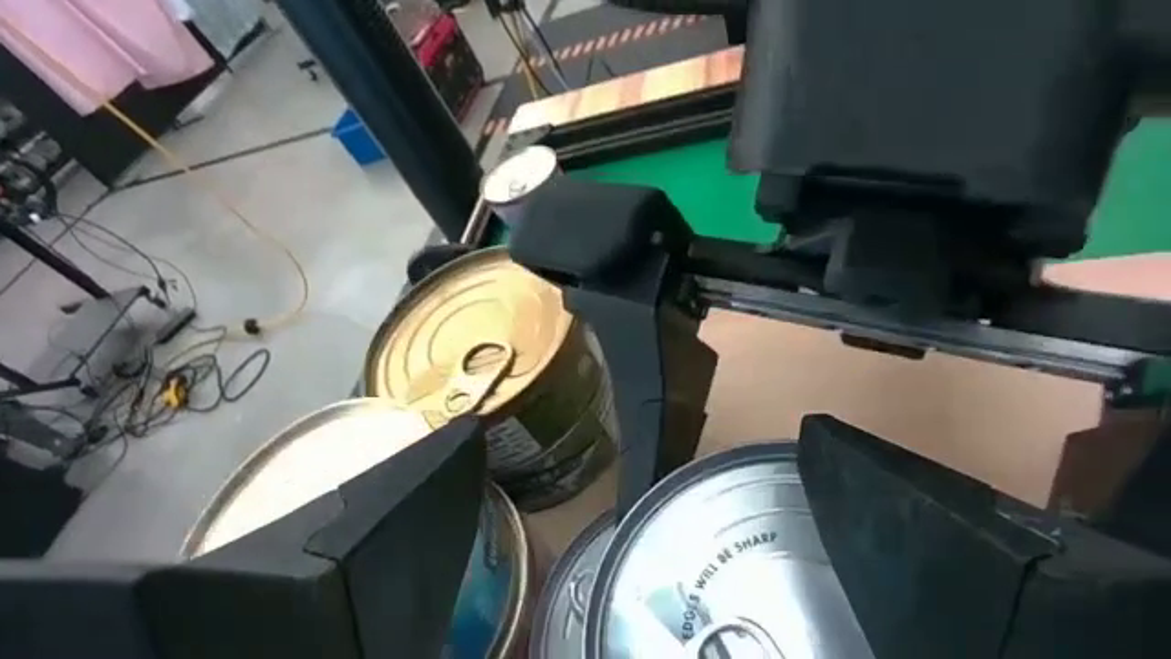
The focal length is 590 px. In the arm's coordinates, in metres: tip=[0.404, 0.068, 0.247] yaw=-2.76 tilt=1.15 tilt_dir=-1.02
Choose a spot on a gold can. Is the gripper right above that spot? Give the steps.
Gold can: at (482, 348)
Where the gripper would land: (687, 514)
Gap right in the picture ≈ -0.061 m
Gap up in the picture ≈ 0.069 m
Picture right, in the arm's axes = (cos(yaw), sin(yaw)) = (cos(-2.76), sin(-2.76)) = (-0.928, -0.372)
Picture up, in the arm's axes = (-sin(yaw), cos(yaw)) = (0.372, -0.928)
Move = gap right · picture right + gap up · picture up = -0.061 · (-0.928, -0.372) + 0.069 · (0.372, -0.928) = (0.082, -0.041) m
Goal = tip + move = (0.404, 0.068) + (0.082, -0.041) = (0.486, 0.027) m
Distance to move = √(0.082² + (-0.041)²) = 0.092 m
Lined up (within 0.02 m)? 0.092 ≥ 0.02, so no
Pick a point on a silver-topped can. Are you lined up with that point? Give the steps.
Silver-topped can: at (718, 586)
Where the gripper would land: (687, 514)
Gap right in the picture ≈ 0.005 m
Gap up in the picture ≈ -0.017 m
Picture right, in the arm's axes = (cos(yaw), sin(yaw)) = (cos(-2.76), sin(-2.76)) = (-0.928, -0.372)
Picture up, in the arm's axes = (-sin(yaw), cos(yaw)) = (0.372, -0.928)
Move = gap right · picture right + gap up · picture up = 0.005 · (-0.928, -0.372) + (-0.017) · (0.372, -0.928) = (-0.011, 0.014) m
Goal = tip + move = (0.404, 0.068) + (-0.011, 0.014) = (0.393, 0.082) m
Distance to move = √((-0.011)² + 0.014²) = 0.018 m
Lined up (within 0.02 m)? 0.018 < 0.02, so yes
